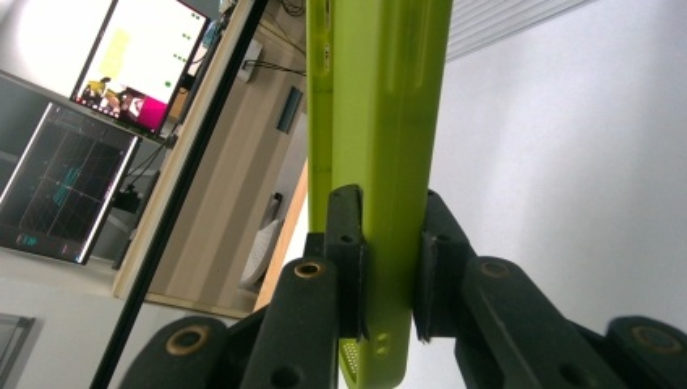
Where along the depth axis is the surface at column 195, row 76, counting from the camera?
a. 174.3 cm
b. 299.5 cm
a.
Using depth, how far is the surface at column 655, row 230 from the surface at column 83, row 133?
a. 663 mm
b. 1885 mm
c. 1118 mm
b.
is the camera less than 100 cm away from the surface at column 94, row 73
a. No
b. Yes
a.
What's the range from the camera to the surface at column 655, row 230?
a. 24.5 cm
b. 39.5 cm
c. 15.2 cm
c.
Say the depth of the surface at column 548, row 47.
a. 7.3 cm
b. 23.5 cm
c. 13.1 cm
b.
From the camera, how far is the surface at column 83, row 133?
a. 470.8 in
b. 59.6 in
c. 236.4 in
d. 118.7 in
b.
